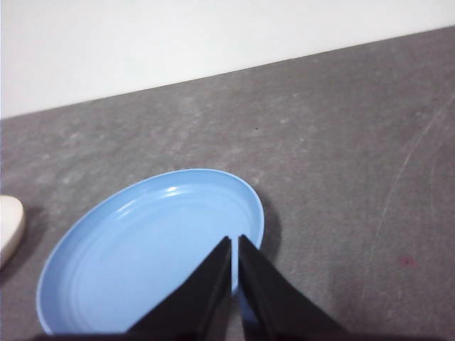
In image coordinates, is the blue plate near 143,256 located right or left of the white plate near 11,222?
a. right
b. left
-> a
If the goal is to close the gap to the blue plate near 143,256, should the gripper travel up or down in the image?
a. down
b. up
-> a
